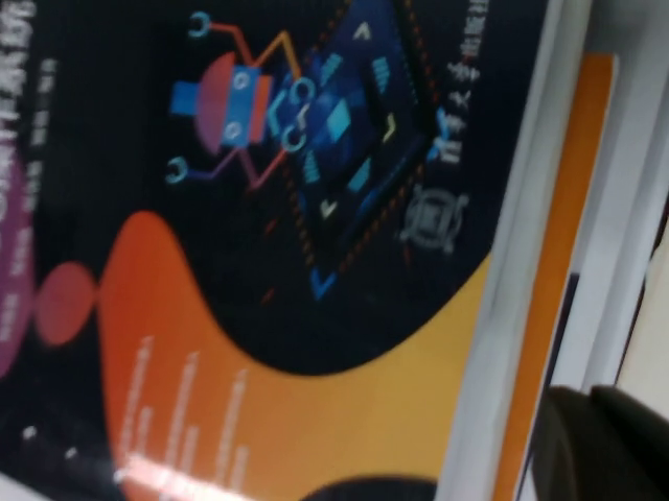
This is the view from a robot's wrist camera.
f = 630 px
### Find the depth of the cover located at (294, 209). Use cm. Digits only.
17.0

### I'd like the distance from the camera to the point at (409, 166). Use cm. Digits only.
15.7

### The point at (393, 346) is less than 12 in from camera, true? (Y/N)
Y

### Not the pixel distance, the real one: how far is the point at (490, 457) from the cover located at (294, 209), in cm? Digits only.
8.2

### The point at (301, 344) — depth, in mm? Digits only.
173

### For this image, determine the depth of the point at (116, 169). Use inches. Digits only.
7.6

